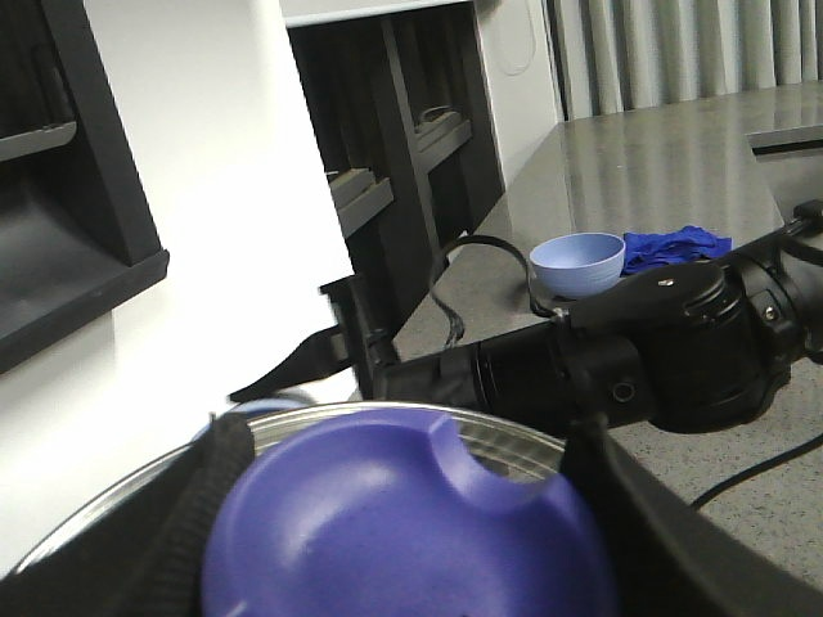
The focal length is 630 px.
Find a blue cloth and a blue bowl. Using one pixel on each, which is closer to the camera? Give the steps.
Blue cloth: at (692, 243), depth: about 102.3 cm
Blue bowl: at (581, 269), depth: about 92.4 cm
Depths: 92.4 < 102.3
Closer to the camera: blue bowl
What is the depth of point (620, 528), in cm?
8.7
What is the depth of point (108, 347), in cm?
51.5
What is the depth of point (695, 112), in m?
2.06
